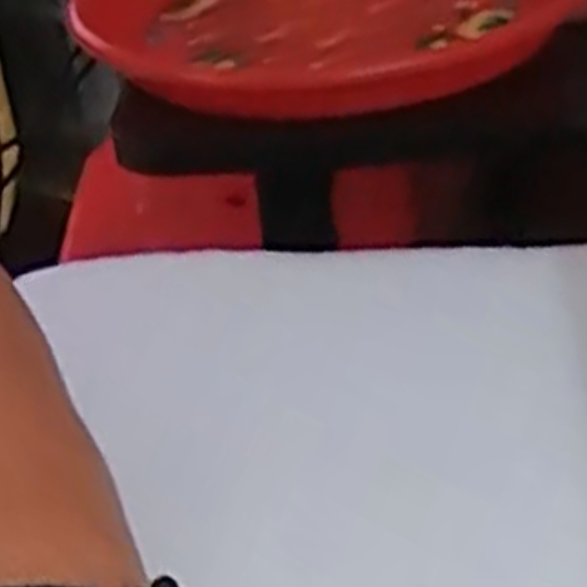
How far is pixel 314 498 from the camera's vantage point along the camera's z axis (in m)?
0.376

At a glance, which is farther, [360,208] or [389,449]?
[360,208]

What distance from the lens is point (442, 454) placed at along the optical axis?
1.239ft

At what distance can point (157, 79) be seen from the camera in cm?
55.6

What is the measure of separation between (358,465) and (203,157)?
23.7 cm

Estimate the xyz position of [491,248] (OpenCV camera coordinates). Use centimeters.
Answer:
(6.3, -1.4, 41.3)

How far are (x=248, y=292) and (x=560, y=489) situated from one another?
117mm

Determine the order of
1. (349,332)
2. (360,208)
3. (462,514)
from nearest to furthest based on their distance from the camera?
(462,514) → (349,332) → (360,208)

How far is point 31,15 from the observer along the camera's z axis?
1.528 meters

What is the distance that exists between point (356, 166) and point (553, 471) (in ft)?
0.679

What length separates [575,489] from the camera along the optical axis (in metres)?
0.355

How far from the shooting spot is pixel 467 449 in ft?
1.230

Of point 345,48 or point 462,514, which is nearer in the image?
point 462,514

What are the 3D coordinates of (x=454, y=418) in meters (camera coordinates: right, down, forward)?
(0.048, 0.037, 0.383)

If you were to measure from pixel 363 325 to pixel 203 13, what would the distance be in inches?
11.29

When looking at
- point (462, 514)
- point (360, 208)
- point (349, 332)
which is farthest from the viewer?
point (360, 208)

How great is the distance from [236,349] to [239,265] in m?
0.031

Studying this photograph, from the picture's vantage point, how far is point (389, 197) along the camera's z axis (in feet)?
1.768

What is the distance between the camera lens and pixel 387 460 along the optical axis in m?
0.379

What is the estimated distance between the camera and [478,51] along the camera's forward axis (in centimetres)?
50.8

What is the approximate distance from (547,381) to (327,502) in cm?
7.4

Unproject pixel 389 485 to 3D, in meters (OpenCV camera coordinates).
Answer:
(0.028, 0.056, 0.375)

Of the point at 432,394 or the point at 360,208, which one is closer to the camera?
the point at 432,394
